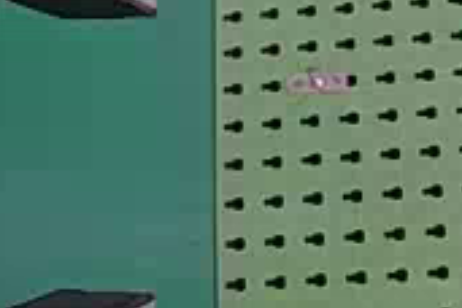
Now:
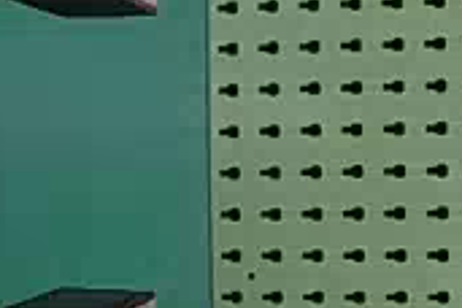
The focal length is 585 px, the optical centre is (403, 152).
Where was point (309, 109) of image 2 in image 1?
[313, 259]
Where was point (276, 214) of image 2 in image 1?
out of view
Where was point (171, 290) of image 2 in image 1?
out of view
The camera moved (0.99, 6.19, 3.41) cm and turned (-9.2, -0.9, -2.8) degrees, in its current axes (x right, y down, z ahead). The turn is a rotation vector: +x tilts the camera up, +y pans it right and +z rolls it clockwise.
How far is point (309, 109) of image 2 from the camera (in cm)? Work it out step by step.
Match in image 1: (313, 259)
Lens distortion: small
Corrected for the turn = (313, 259) rotated by (9.2, 0.9, 2.8) degrees = (321, 160)
Parallax in y = 160 − 109 = 51 px
Pixels from centre = 160 − 152 = 8 px
Depth = (focal length × move down − pixels from centre × move ahead) ÷ parallax = (585 × 6.19 − 8 × 3.41) ÷ 51 = (3621.15 − 27.28) ÷ 51 = 3593.87 ÷ 51 = 70.5 cm
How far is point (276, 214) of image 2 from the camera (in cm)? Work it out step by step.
Match in image 1: out of view, so can't triangulate
Depth ≈ 72.7 cm
